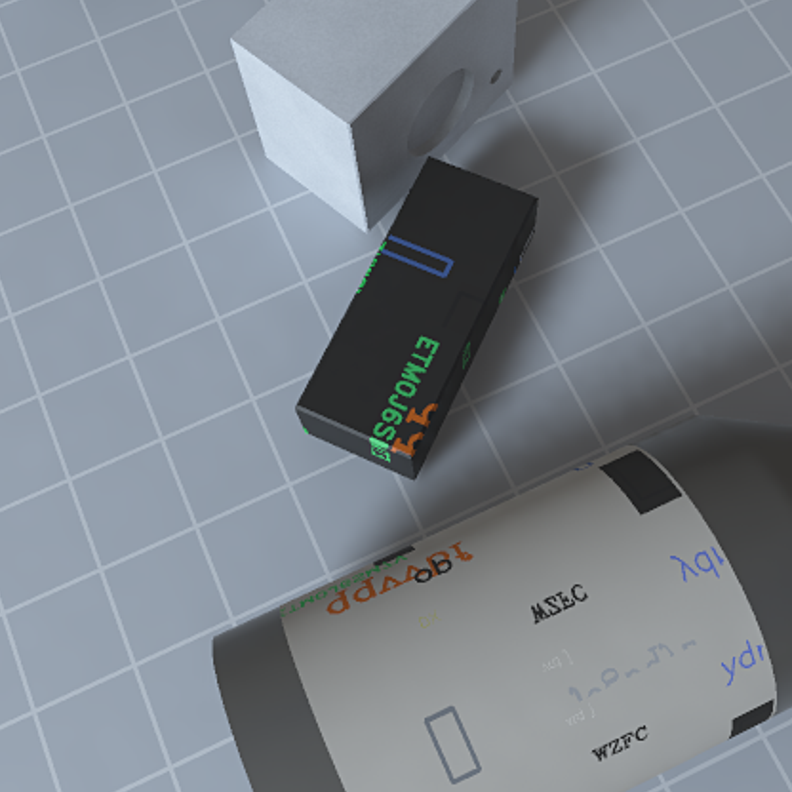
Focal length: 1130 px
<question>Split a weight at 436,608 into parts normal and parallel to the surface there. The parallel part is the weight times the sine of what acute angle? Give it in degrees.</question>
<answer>24 deg</answer>
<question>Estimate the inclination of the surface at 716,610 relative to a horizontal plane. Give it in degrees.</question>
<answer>19 deg</answer>
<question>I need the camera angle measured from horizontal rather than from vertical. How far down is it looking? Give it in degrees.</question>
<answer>70 deg</answer>
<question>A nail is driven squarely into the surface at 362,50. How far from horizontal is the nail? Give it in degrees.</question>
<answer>90 deg</answer>
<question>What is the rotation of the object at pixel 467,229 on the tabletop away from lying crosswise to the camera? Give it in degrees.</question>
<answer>65 deg</answer>
